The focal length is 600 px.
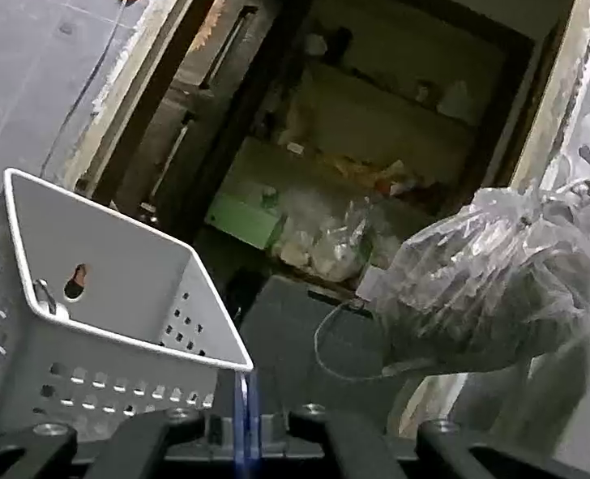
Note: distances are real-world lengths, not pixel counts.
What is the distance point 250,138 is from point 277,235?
397 millimetres

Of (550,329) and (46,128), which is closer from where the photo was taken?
(550,329)

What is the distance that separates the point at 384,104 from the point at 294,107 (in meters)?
0.356

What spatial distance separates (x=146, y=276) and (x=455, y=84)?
7.197 ft

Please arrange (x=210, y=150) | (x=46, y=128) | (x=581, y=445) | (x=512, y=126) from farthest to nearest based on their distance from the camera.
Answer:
1. (x=512, y=126)
2. (x=210, y=150)
3. (x=46, y=128)
4. (x=581, y=445)

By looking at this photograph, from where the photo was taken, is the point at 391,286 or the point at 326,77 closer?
the point at 391,286

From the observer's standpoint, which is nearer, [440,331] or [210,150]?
[440,331]

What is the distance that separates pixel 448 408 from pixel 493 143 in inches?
57.18

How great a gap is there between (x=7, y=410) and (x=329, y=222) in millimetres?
2138

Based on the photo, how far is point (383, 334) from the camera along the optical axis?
2.464 ft

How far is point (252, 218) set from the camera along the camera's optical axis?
2.229 meters

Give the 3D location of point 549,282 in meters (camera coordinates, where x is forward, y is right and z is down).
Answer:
(0.659, 0.298, 0.049)

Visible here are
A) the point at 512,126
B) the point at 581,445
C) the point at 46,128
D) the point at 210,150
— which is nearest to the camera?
the point at 581,445

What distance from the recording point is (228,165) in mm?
2239

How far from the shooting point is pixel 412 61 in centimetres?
233.7

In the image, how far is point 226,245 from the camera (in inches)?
89.46

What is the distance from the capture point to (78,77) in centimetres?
104.7

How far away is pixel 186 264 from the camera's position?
12.90 inches

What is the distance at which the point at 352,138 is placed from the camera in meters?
2.320

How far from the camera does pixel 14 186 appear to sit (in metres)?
0.247

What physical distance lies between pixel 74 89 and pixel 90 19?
14.6cm

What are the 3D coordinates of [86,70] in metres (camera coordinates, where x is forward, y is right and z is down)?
(1.047, -0.386, -0.317)

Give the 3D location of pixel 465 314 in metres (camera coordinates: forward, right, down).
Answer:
(0.682, 0.200, 0.087)
